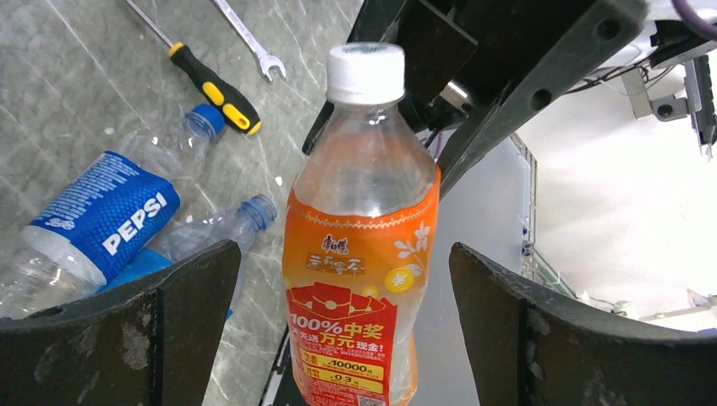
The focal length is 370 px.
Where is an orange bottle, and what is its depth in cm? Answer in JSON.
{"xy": [362, 216], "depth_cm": 12.7}
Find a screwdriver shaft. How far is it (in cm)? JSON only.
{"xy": [170, 44], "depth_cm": 34.0}
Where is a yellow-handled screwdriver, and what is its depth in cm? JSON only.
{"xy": [222, 95], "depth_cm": 34.3}
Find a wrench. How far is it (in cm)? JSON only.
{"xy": [267, 61], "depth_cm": 41.5}
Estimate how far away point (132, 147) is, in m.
0.283
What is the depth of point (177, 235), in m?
0.301
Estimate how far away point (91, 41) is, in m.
0.298
